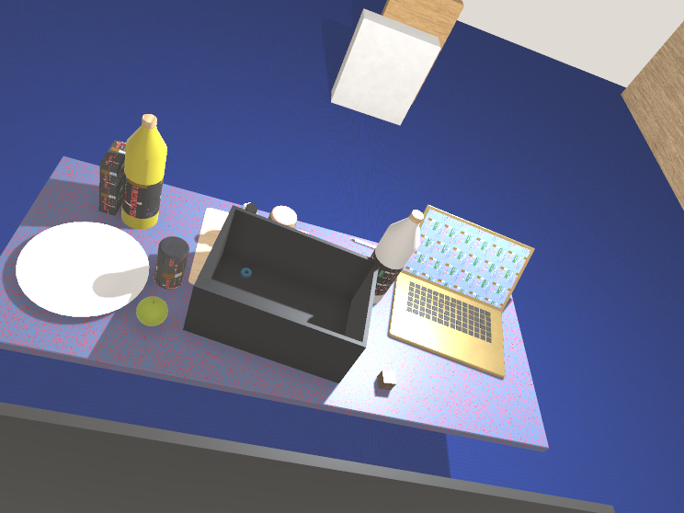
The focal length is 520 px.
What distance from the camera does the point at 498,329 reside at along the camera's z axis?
1508 mm

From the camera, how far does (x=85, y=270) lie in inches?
46.14

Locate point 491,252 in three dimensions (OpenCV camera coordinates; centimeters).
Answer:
(43.3, -1.2, 151.0)

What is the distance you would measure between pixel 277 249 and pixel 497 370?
677 mm

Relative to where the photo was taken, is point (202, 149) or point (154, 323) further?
point (202, 149)

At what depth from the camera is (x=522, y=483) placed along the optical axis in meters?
2.130

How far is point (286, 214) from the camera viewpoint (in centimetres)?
134.1

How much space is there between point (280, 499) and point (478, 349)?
2.168 ft

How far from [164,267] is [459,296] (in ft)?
2.758

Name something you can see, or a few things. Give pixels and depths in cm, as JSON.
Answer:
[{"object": "bottle", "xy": [143, 175], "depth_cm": 117.0}, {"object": "plate", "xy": [82, 268], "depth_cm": 117.2}, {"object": "cube", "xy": [386, 380], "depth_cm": 123.4}, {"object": "can", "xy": [171, 262], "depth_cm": 114.5}]

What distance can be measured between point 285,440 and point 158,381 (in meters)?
0.508

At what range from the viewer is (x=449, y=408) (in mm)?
1286

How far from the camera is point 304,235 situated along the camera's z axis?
1.248 meters

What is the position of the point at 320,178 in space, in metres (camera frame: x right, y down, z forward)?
(-0.122, -0.437, 2.921)

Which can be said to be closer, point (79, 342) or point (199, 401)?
point (79, 342)

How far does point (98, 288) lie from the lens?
1.156 metres

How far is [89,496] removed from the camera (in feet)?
3.628

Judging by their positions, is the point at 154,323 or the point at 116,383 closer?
the point at 154,323
